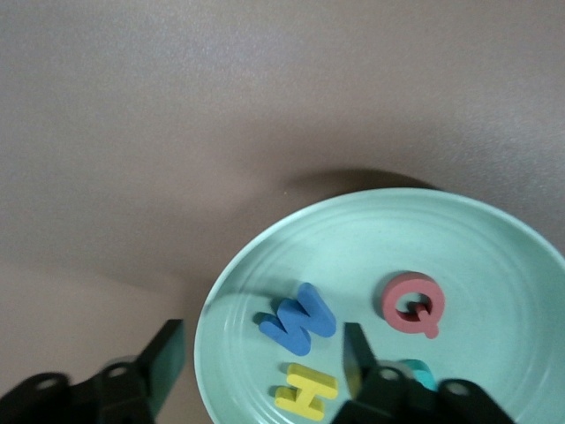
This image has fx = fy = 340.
(1) Guess how far the spot at (463, 229) is from the lens. (in millimetres) No need to be exact.
Solution: about 167 mm
(2) How far back from the lens is the spot at (458, 200) in millimetres? No need to be exact.
Solution: about 145 mm
(3) which is deeper the spot at (312, 411) or the spot at (287, 106)
Solution: the spot at (312, 411)
(4) Tell me how far into the scene the spot at (549, 26) sits, measured from the camera. (in millimetres) No need to be exact.
Solution: about 147 mm
(5) What's the depth of the spot at (516, 359) in this frame in millimetres? No need to be exact.
Solution: about 188 mm
(6) From this vantage point, how far off is the spot at (169, 40) in millimetres? No need to be exact.
Solution: about 160 mm
(7) How far does the spot at (516, 359) sit from the spot at (312, 411) in millimetres? No need to be exact.
Solution: about 120 mm
(8) Estimate the distance that separates the spot at (549, 26) and the spot at (169, 40). (in millimetres) No need to be exact.
Solution: about 169 mm
